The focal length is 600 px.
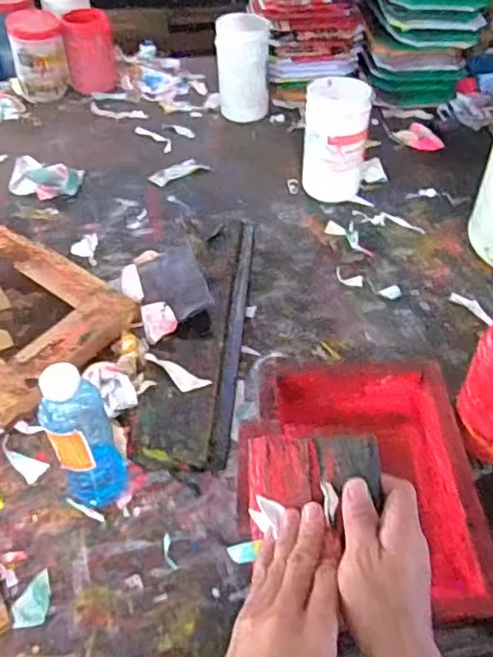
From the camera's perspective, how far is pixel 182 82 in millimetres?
1242

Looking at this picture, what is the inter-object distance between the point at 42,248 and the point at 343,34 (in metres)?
0.717

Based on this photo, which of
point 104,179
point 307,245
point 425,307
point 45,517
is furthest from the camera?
point 104,179

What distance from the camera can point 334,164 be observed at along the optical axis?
3.026 ft

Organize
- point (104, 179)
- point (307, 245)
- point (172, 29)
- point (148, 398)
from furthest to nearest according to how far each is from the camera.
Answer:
point (172, 29)
point (104, 179)
point (307, 245)
point (148, 398)

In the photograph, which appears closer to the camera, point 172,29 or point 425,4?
point 425,4

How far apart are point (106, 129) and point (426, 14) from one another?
2.110ft

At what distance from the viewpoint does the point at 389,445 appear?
2.223 ft

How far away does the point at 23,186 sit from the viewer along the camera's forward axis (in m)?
0.999

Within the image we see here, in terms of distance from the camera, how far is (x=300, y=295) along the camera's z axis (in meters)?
0.831

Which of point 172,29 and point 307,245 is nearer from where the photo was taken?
point 307,245

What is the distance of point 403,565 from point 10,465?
0.442m

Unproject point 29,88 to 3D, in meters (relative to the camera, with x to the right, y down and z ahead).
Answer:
(-0.434, -0.482, 1.174)

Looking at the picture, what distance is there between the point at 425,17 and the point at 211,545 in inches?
38.72

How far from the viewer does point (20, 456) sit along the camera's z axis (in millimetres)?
674

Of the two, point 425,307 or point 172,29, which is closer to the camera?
point 425,307

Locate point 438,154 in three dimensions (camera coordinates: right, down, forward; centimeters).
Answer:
(35.1, -31.9, 106.4)

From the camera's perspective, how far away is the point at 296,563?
0.430 m

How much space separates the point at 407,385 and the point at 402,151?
22.27 inches

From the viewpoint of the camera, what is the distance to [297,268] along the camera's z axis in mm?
867

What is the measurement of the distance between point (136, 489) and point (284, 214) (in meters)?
0.495

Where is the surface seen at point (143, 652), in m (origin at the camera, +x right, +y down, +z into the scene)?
(-0.090, 0.282, 0.554)

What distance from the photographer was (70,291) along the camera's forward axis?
76.4cm
